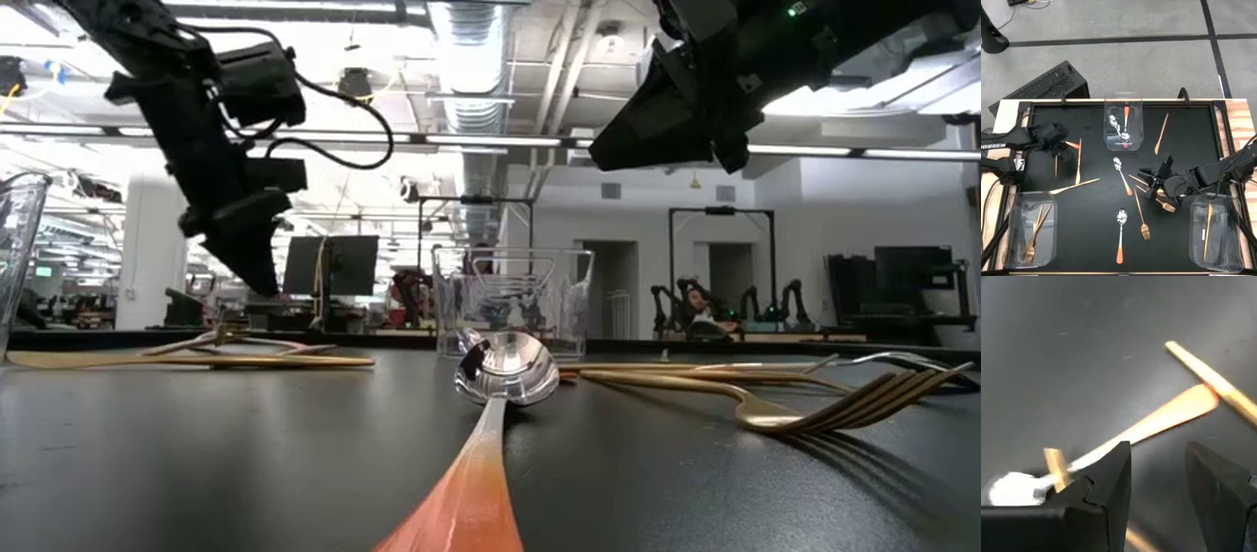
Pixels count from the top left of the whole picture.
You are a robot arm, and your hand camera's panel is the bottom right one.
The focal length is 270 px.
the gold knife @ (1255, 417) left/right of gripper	right
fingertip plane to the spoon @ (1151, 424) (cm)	4.3
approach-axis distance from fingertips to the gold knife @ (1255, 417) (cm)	4.1
